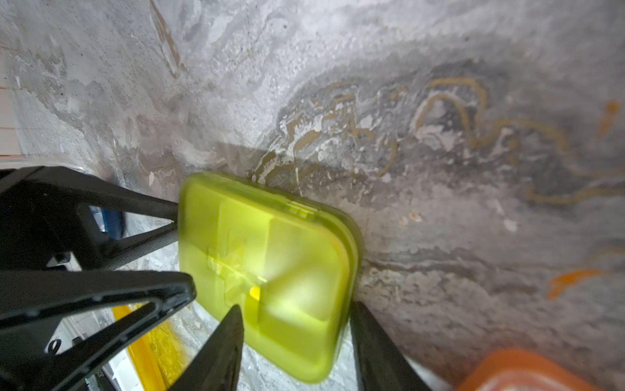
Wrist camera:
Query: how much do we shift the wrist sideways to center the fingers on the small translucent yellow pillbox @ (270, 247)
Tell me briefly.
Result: 0.013 m left or so.
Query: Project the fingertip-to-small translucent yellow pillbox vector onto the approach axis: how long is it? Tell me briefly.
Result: 0.008 m or so.
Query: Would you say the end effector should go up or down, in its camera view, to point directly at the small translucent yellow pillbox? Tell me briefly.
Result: Up in the wrist-cam view.
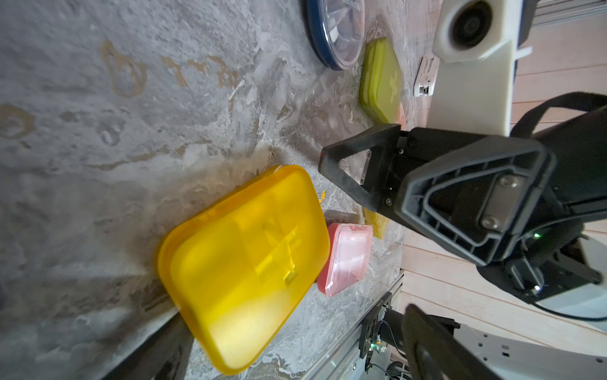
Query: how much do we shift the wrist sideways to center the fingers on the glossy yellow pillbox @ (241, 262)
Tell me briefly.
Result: 0.026 m left or so.
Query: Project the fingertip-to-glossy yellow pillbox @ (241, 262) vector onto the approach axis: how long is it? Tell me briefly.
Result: 0.011 m or so.
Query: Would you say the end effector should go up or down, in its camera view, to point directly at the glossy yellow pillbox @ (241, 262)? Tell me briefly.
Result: Up in the wrist-cam view.
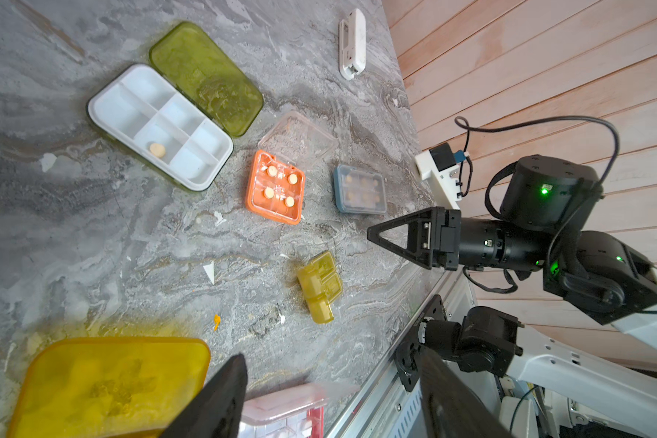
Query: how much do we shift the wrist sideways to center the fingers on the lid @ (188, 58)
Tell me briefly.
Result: 0.142 m left or so.
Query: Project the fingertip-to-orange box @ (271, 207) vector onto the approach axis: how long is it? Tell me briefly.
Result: 0.183 m or so.
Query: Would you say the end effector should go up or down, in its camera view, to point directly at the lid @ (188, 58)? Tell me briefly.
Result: Up in the wrist-cam view.
